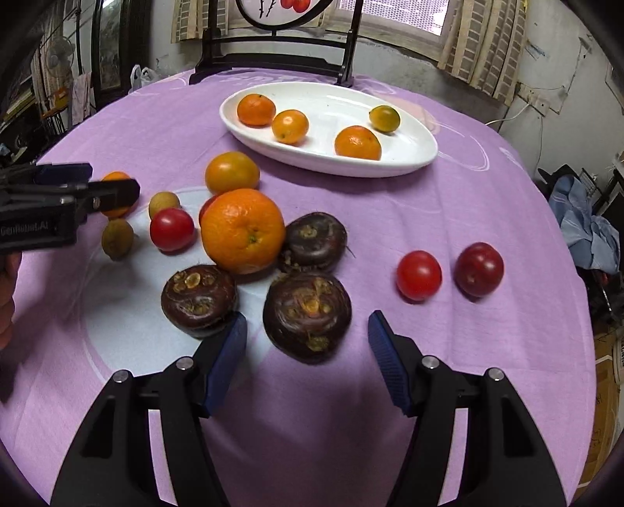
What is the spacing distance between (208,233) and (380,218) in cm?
13.0

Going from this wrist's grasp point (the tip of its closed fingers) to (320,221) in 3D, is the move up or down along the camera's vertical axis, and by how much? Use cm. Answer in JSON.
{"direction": "up", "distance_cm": 5.6}

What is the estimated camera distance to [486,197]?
225mm

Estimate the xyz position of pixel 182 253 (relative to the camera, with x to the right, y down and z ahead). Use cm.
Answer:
(-8.4, -0.1, 14.4)

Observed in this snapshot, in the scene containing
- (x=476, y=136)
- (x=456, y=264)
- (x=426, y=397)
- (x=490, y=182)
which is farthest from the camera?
(x=476, y=136)

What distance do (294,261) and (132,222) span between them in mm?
139

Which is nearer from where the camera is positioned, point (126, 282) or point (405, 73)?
point (126, 282)

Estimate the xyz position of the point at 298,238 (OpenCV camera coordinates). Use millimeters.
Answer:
(-6, -9, 135)

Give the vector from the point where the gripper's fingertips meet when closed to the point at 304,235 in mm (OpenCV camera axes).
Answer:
(-4, -47, 6)

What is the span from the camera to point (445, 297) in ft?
0.47

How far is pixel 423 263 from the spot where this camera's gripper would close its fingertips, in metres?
0.07

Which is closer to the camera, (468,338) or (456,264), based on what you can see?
(468,338)

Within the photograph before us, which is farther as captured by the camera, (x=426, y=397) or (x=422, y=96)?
(x=422, y=96)

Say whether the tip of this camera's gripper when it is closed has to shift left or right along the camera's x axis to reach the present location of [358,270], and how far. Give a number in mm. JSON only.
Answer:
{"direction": "right", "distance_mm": 30}

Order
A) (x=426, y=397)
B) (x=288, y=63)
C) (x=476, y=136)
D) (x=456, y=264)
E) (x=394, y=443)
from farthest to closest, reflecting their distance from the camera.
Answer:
(x=288, y=63)
(x=476, y=136)
(x=456, y=264)
(x=394, y=443)
(x=426, y=397)

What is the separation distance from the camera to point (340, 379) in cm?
11.0

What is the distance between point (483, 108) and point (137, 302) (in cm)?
126.2

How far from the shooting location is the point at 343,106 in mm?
313

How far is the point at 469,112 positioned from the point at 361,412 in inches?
47.23

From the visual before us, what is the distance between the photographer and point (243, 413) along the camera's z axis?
3.71 inches

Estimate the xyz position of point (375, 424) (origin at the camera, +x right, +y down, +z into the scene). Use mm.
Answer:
(33, 85, 95)

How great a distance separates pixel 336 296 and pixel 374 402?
6.0cm

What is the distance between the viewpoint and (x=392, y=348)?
0.09 meters

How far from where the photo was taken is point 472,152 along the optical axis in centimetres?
29.1

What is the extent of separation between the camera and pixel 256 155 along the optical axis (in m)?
0.21

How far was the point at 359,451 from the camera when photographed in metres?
0.09

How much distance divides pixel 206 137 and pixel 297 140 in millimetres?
109
